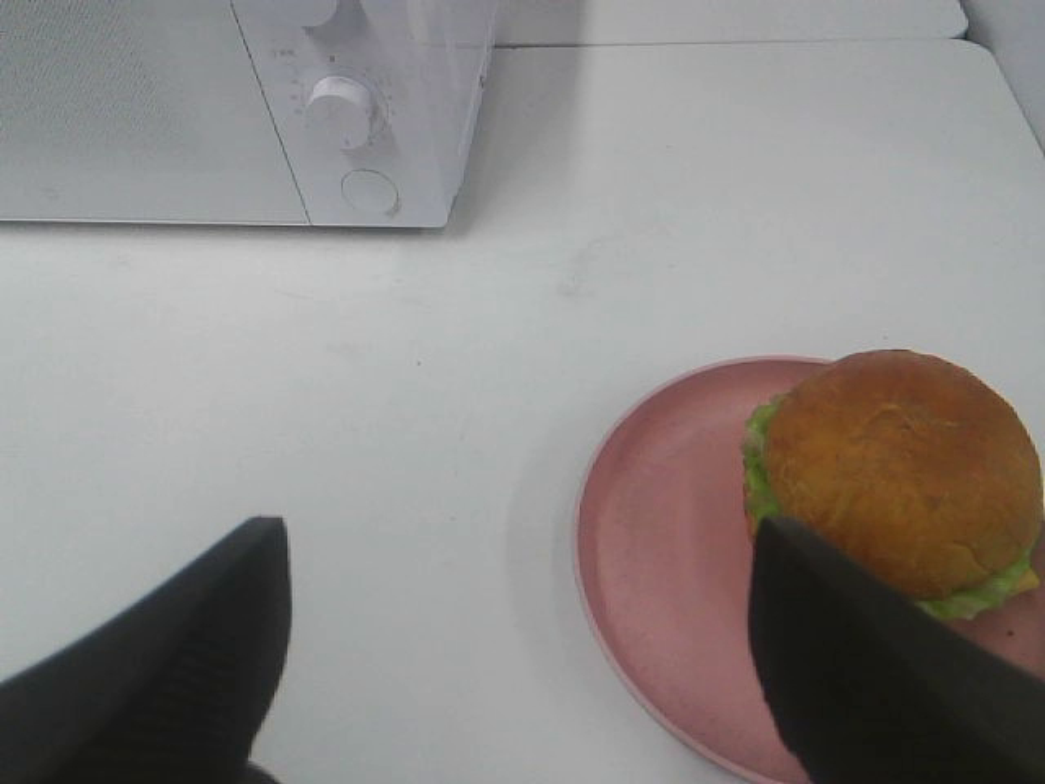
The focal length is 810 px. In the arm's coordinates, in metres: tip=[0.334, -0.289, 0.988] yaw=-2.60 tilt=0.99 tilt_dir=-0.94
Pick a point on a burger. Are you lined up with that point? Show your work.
Burger: at (898, 466)
Where the gripper would land if lowered straight down: below the picture
Offset right in the picture ≈ 0.115 m
Offset up in the picture ≈ 0.091 m
Picture right, in the arm's axes = (cos(yaw), sin(yaw)) = (cos(-2.60), sin(-2.60)) = (-0.857, -0.516)
Picture up, in the arm's axes = (-sin(yaw), cos(yaw)) = (0.516, -0.857)
Move = offset right × picture right + offset up × picture up = 0.115 × (-0.857, -0.516) + 0.091 × (0.516, -0.857) = (-0.052, -0.137) m
Goal = tip + move = (0.334, -0.289) + (-0.052, -0.137) = (0.282, -0.426) m
Length of the move = √((-0.052)² + (-0.137)²) = 0.147 m
Lined up (within 0.02 m)? 0.147 ≥ 0.02, so no
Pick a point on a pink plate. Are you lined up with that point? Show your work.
Pink plate: at (653, 556)
Where the gripper would land if lowered straight down: below the picture
Offset right in the picture ≈ 0.033 m
Offset up in the picture ≈ 0.103 m
Picture right, in the arm's axes = (cos(yaw), sin(yaw)) = (cos(-2.60), sin(-2.60)) = (-0.857, -0.516)
Picture up, in the arm's axes = (-sin(yaw), cos(yaw)) = (0.516, -0.857)
Move = offset right × picture right + offset up × picture up = 0.033 × (-0.857, -0.516) + 0.103 × (0.516, -0.857) = (0.025, -0.105) m
Goal = tip + move = (0.334, -0.289) + (0.025, -0.105) = (0.359, -0.394) m
Length of the move = √(0.025² + (-0.105)²) = 0.108 m
Lined up (within 0.02 m)? 0.108 ≥ 0.02, so no
